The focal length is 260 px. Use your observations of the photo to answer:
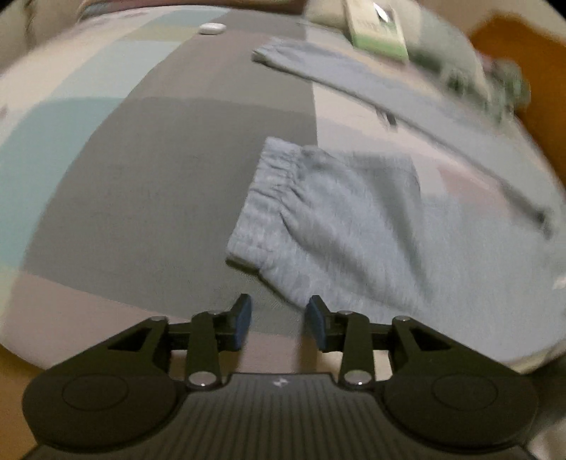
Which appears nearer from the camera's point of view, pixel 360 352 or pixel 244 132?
pixel 360 352

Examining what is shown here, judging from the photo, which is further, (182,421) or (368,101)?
(368,101)

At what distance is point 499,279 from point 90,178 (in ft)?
1.385

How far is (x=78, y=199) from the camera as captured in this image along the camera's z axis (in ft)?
0.547

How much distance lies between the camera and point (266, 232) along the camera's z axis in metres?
0.179

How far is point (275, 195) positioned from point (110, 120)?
20.3 centimetres

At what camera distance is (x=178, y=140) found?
220mm

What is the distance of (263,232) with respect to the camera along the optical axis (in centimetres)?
17.8

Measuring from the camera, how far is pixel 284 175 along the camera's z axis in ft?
0.672

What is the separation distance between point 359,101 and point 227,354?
36.6 cm

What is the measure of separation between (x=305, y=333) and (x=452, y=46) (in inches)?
38.52

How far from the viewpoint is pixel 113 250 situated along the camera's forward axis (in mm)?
154

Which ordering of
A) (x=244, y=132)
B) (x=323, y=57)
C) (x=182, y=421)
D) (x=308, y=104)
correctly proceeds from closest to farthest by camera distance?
(x=182, y=421), (x=244, y=132), (x=308, y=104), (x=323, y=57)

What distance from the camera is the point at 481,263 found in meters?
0.224

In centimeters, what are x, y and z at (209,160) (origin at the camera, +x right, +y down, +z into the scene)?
(-6.0, -6.6, 21.3)

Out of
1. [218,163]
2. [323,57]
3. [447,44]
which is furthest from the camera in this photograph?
[447,44]

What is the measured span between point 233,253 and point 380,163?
0.154 metres

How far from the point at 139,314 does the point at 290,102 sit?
0.277 metres

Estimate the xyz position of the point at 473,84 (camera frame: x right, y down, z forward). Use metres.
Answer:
(0.647, -0.514, 0.591)

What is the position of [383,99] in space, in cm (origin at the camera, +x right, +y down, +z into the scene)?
(16.6, -22.1, 36.0)

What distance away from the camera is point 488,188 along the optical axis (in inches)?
12.62

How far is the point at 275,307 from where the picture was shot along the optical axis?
16.1 cm

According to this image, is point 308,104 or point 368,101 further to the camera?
point 368,101
